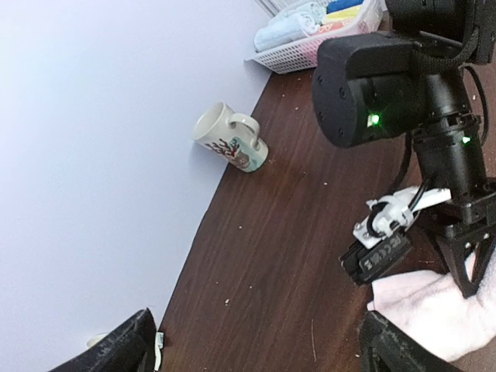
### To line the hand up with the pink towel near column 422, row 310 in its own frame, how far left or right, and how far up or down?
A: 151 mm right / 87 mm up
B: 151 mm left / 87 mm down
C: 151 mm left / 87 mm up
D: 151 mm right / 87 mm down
D

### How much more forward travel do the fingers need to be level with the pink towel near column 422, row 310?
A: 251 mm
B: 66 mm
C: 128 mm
B

